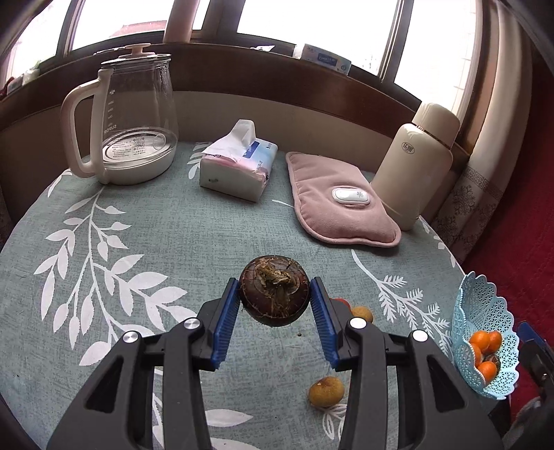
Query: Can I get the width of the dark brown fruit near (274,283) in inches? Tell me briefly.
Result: It measures about 1.5 in.
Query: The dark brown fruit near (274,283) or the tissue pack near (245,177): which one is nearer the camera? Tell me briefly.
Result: the dark brown fruit
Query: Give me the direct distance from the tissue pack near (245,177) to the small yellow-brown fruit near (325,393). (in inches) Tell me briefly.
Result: Somewhere around 10.2 in.
